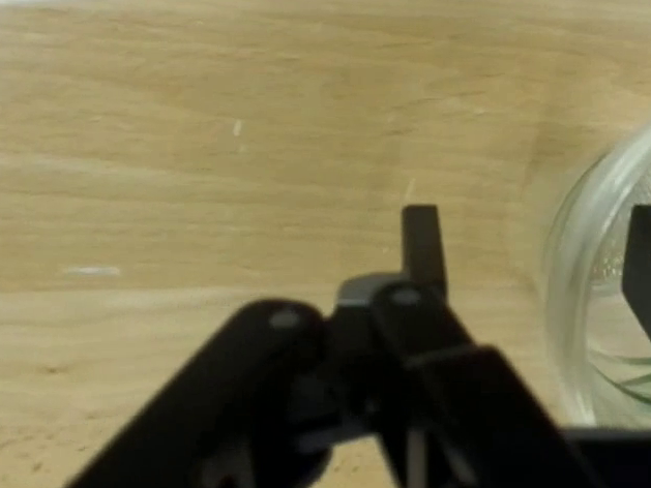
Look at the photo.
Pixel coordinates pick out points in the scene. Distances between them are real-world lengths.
As the crow flies, point column 553, row 400 to point column 529, row 91 is 10.6 centimetres.
The depth of point column 553, row 400 is 25.6 centimetres.
In camera coordinates, point column 113, row 315 has a depth of 25.0 centimetres.
Point column 417, row 348 is at a depth of 10.7 centimetres.
